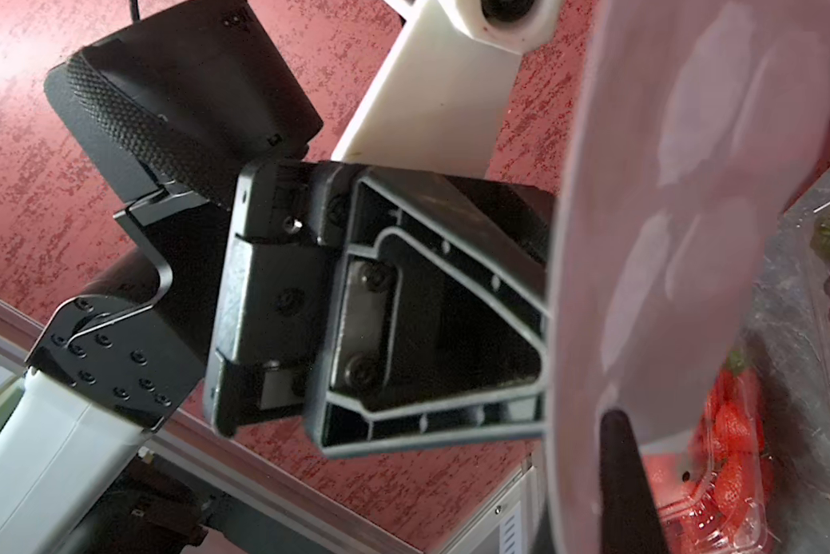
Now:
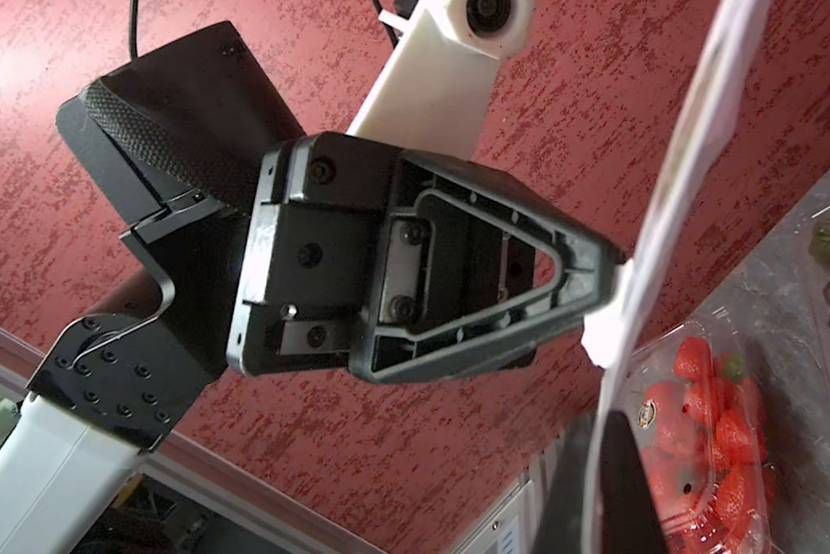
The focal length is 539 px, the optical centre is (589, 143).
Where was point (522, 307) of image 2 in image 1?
moved
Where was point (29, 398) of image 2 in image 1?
moved
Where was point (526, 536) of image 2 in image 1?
[528, 523]
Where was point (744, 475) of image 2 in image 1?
[743, 464]
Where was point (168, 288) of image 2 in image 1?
moved
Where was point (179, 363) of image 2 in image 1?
moved
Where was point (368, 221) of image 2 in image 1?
moved
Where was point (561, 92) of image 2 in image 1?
[566, 84]
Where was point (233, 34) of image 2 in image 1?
moved
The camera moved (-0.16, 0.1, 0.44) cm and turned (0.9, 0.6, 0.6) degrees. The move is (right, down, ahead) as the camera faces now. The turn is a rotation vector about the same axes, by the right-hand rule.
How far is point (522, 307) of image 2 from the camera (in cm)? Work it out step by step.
Same point in image 1: it moved, so can't triangulate
Depth by eye ≈ 14.5 cm
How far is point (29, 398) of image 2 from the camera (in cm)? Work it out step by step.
Same point in image 1: it moved, so can't triangulate
Depth by eye ≈ 22.6 cm
